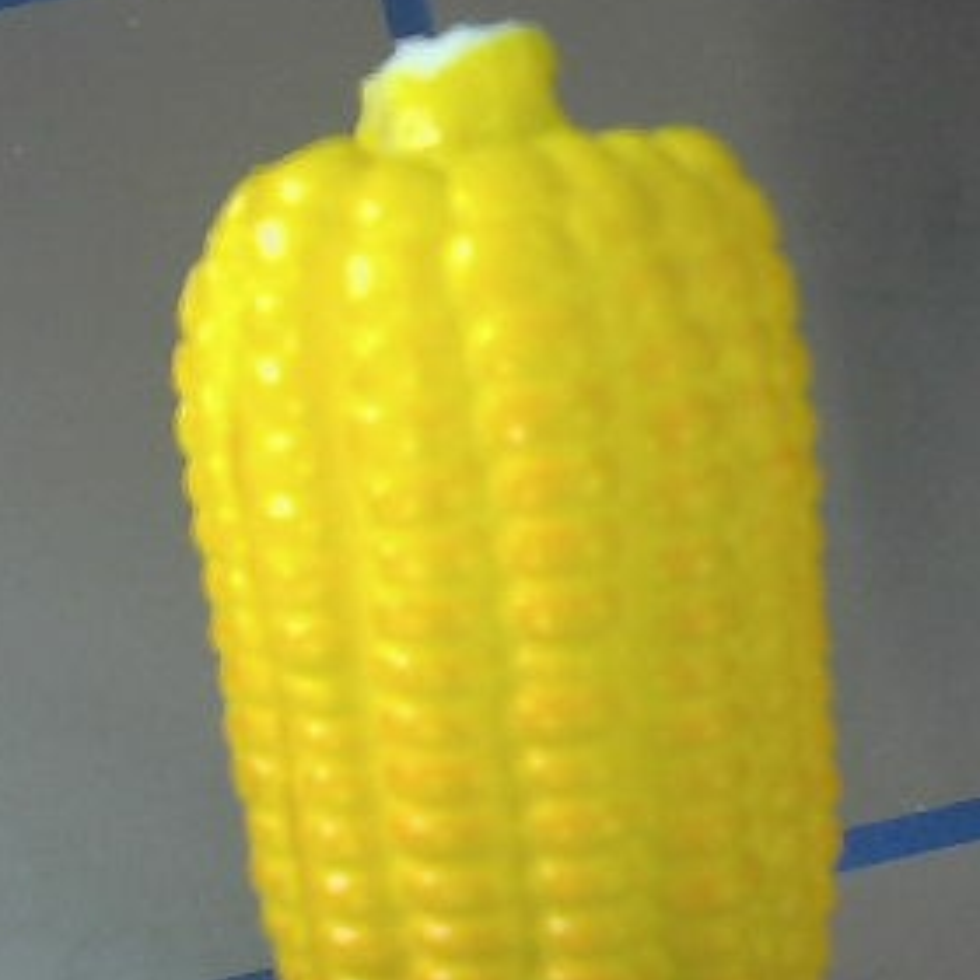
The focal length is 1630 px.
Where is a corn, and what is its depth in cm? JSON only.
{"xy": [498, 421], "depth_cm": 11.7}
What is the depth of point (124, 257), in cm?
36.7
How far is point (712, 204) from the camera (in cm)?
12.6
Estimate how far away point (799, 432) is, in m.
0.129
